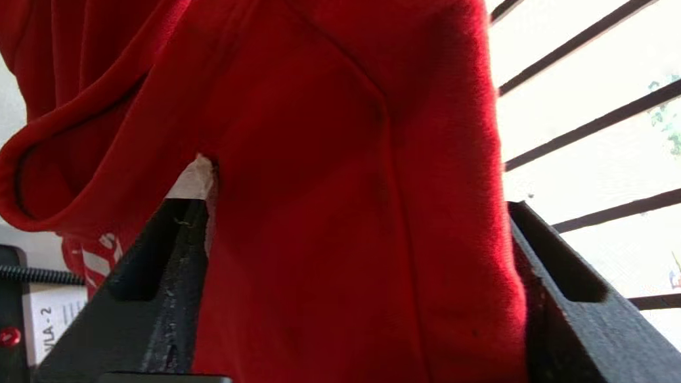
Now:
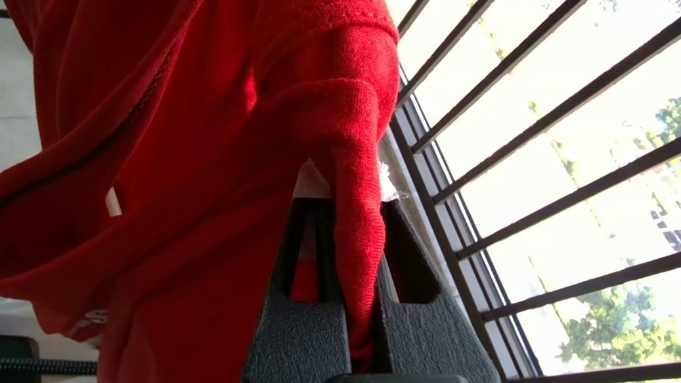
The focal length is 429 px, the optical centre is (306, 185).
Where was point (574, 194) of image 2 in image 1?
[560, 140]
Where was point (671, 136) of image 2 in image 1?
[661, 86]
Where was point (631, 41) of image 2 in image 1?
out of view
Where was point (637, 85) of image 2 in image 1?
[637, 32]
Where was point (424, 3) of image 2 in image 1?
out of view
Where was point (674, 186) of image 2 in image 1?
[656, 136]
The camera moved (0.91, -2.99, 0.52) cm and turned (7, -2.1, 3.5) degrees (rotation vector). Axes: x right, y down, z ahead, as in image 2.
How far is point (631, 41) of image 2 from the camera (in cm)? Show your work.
Same point in image 1: out of view, so can't triangulate
Depth by eye ≈ 61.8 cm
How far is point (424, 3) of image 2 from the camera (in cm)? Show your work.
Same point in image 1: out of view, so can't triangulate
Depth by eye ≈ 96.8 cm
